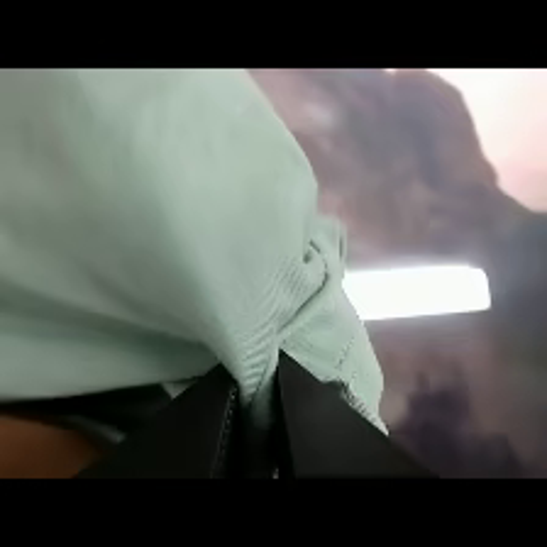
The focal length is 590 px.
Question: Can you tell how far pixel column 484, row 423 is from the camera? (in cm) Round it. Use a full sentence.
Answer: Pixel column 484, row 423 has a depth from the camera of 29 cm.

Question: how far pixel column 438, row 357 from pixel column 455, row 172
(in cm) Round it. Use a full sentence.
Answer: Going straight from pixel column 438, row 357 to pixel column 455, row 172 covers 10 cm.

Question: Guess how far pixel column 438, row 357 is from the lens. (in cm) Round it. Use a full sentence.
Answer: Seen from the camera, pixel column 438, row 357 lies at a depth of 30 cm.

Question: What's the depth to pixel column 489, row 133? (in cm) Round it. Use a full sentence.
Answer: The z-distance from the camera to pixel column 489, row 133 is 32 cm.

Question: Give the depth of pixel column 516, row 399 relative to the camera. (in cm) Round it. Use a full sentence.
Answer: Along the camera's viewing axis, pixel column 516, row 399 is 30 cm out.

Question: Along the viewing direction, how far away is pixel column 467, row 162? (in cm) Round it. Use a full sentence.
Answer: Relative to the camera, pixel column 467, row 162 sits at a depth of 32 cm.

Question: What's the distance from my viewpoint to pixel column 455, row 172? (in cm) Round it. Use a full sentence.
Answer: The estimated depth of pixel column 455, row 172 from the camera is 31 cm.

